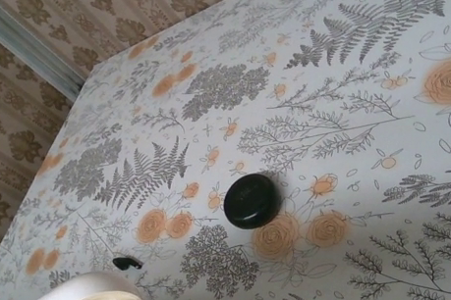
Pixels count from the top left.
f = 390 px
If I push the tiny black stemmed earbud at (126, 262) from its right side, will it move away from the centre or toward the centre of the photo? Format: JSON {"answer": "away from the centre"}
Going sideways from the right border of the picture to the tiny black stemmed earbud at (126, 262), would the path cross the flat round black disc's horizontal position? Format: JSON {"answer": "yes"}
If the picture were flipped upside down, would the flat round black disc be below the tiny black stemmed earbud at (126, 262)? Format: JSON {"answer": "yes"}
